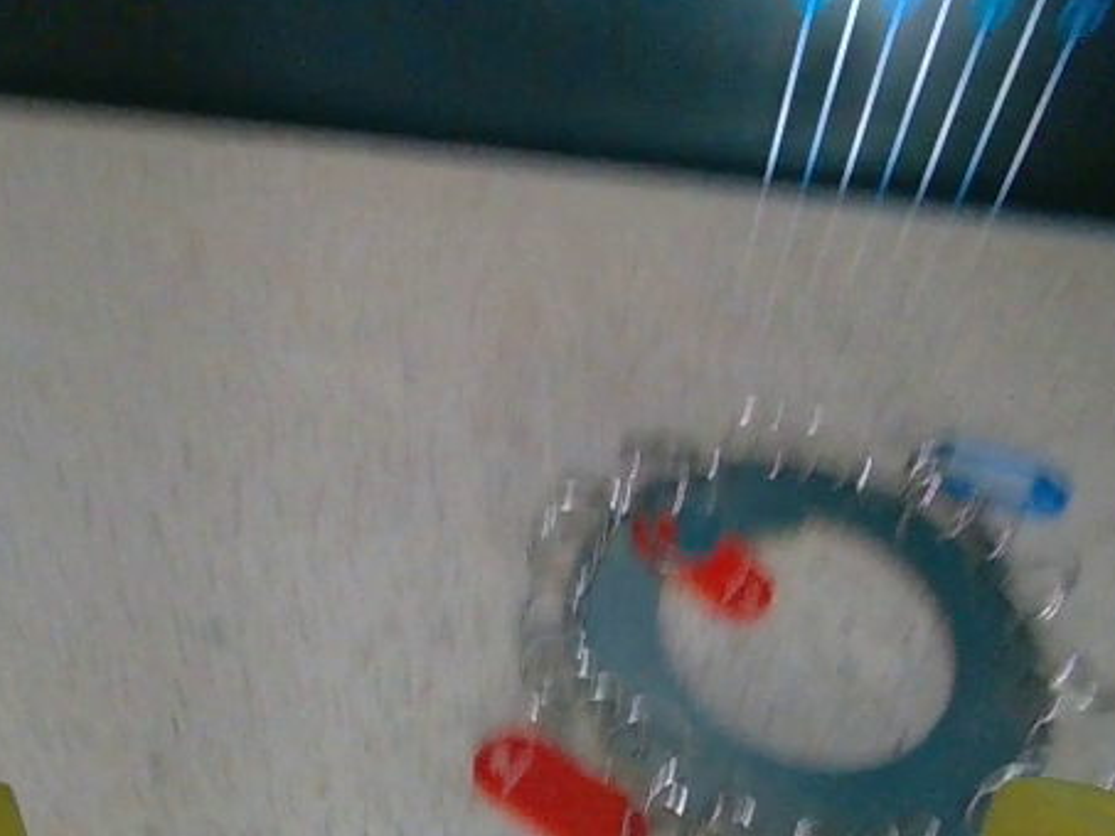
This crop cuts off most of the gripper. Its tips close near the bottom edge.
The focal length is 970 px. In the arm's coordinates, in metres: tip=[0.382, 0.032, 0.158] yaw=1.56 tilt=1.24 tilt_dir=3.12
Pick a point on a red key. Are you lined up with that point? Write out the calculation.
Red key: at (557, 795)
Spot straight below the gripper: below the image
Offset right in the image ≈ 0.020 m
Offset up in the image ≈ 0.075 m
Image right, in the arm's axes = (cos(yaw), sin(yaw)) = (cos(1.56), sin(1.56)) = (0.011, 1.000)
Image up, in the arm's axes = (-sin(yaw), cos(yaw)) = (-1.000, 0.011)
Move = offset right * image right + offset up * image up = 0.020 * (0.011, 1.000) + 0.075 * (-1.000, 0.011) = (-0.075, 0.021) m
Goal = tip + move = (0.382, 0.032) + (-0.075, 0.021) = (0.307, 0.053) m
Distance to move = sqrt((-0.075)^2 + 0.021^2) = 0.078 m
Lined up (within 0.02 m)? 0.078 >= 0.02, so no
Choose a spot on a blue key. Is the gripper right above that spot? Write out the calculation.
Blue key: at (1000, 475)
Spot straight below the gripper: below the image
Offset right in the image ≈ 0.180 m
Offset up in the image ≈ 0.191 m
Image right, in the arm's axes = (cos(yaw), sin(yaw)) = (cos(1.56), sin(1.56)) = (0.011, 1.000)
Image up, in the arm's axes = (-sin(yaw), cos(yaw)) = (-1.000, 0.011)
Move = offset right * image right + offset up * image up = 0.180 * (0.011, 1.000) + 0.191 * (-1.000, 0.011) = (-0.189, 0.182) m
Goal = tip + move = (0.382, 0.032) + (-0.189, 0.182) = (0.193, 0.214) m
Distance to move = sqrt((-0.189)^2 + 0.182^2) = 0.262 m
Lined up (within 0.02 m)? 0.262 >= 0.02, so no
